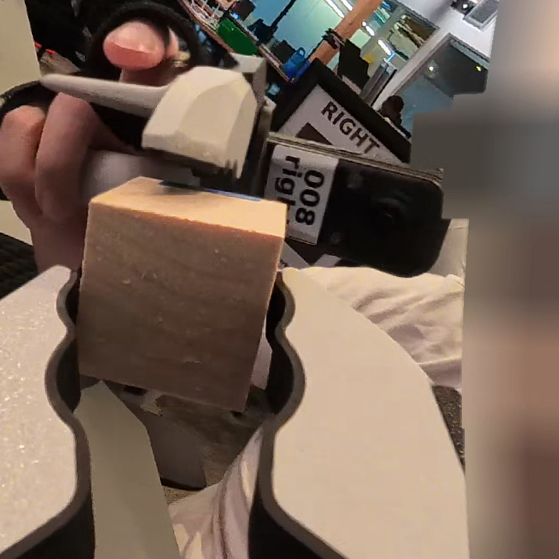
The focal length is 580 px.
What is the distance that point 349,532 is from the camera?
0.231ft

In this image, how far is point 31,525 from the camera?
63mm

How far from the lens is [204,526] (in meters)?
0.470

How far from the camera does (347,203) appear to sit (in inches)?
10.02

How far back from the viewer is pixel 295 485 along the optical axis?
76 mm

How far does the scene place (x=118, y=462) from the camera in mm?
430

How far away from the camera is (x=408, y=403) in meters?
0.093
